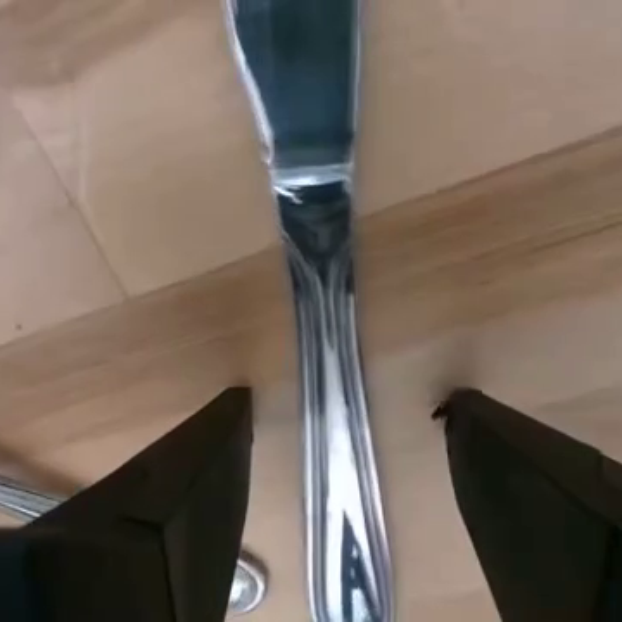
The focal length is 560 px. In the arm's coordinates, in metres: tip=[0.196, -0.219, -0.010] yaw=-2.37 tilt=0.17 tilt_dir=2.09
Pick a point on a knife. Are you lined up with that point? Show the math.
Knife: pixel (322, 348)
Spot straight below the gripper: (344, 413)
Error right in the image ≈ -0.004 m
Error up in the image ≈ 0.015 m
Image right, in the arm's axes = (cos(yaw), sin(yaw)) = (cos(-2.37), sin(-2.37)) = (-0.717, -0.697)
Image up, in the arm's axes = (-sin(yaw), cos(yaw)) = (0.697, -0.717)
Move = error right × image right + error up × image up = -0.004 × (-0.717, -0.697) + 0.015 × (0.697, -0.717) = (0.013, -0.008) m
Goal = tip + move = (0.196, -0.219) + (0.013, -0.008) = (0.209, -0.227) m
Distance to move = √(0.013² + (-0.008)²) = 0.015 m
Lined up (within 0.02 m)? 0.015 < 0.02, so yes
